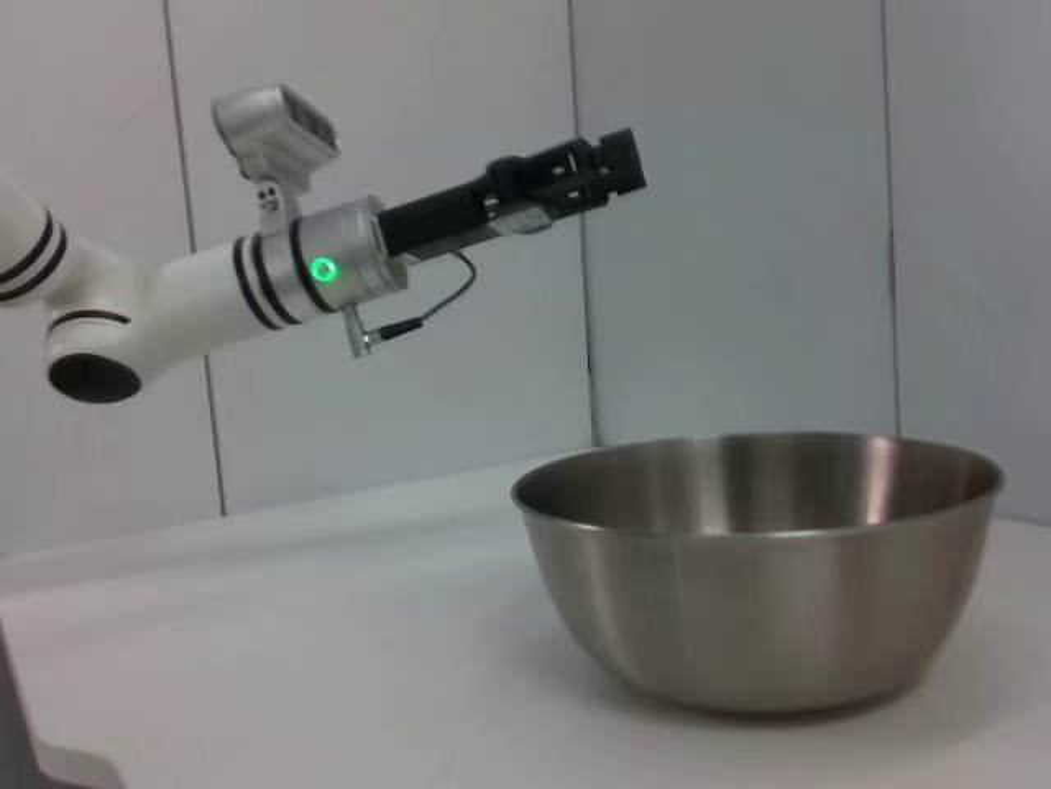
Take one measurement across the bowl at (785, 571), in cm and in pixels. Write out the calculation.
True size ~ 17.8 cm
Edge pixels: (541, 573), (976, 573)
Size in the image = 976 - 541 = 435 px
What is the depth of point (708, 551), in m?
0.37
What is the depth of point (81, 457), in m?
0.83
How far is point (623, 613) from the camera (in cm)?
40.0
